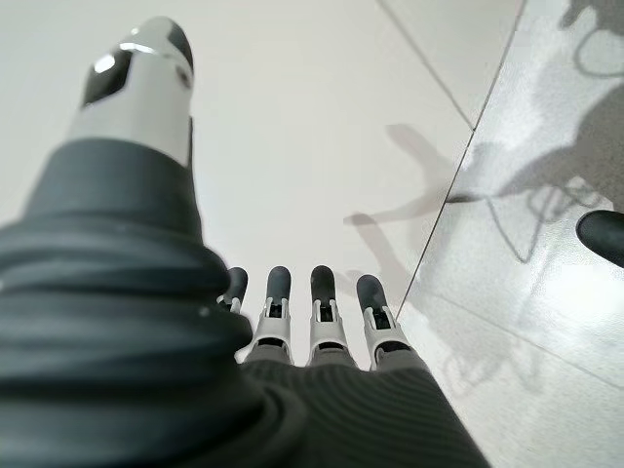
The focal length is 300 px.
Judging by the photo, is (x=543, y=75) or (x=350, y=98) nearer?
(x=350, y=98)

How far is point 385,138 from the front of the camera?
0.33 meters

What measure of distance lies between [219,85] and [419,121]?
0.913 feet

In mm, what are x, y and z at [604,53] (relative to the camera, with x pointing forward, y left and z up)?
(496, -499, 258)

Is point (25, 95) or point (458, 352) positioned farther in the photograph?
point (458, 352)

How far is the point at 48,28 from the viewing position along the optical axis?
0.386ft

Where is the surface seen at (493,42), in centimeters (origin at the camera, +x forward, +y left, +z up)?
(45.7, -29.5, 25.2)

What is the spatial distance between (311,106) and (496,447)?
719 millimetres

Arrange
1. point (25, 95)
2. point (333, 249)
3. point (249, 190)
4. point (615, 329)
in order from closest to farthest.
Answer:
point (25, 95)
point (249, 190)
point (333, 249)
point (615, 329)

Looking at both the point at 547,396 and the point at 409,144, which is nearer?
the point at 409,144

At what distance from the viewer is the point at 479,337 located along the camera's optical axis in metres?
0.59

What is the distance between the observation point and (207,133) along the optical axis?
6.95 inches

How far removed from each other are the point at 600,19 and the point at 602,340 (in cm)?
51.4

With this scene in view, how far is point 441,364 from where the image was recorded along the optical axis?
0.63m

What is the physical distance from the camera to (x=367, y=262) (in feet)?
1.30

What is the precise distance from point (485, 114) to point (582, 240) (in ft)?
0.87

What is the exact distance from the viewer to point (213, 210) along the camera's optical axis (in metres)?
0.20

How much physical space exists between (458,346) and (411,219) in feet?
1.08

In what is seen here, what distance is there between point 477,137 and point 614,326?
372 millimetres

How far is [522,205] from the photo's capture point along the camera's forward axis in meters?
0.56

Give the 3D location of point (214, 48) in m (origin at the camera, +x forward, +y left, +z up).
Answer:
(0.164, 0.040, 0.088)

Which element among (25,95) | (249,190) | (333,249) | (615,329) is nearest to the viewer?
(25,95)

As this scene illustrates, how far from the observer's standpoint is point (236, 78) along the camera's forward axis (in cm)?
17.8
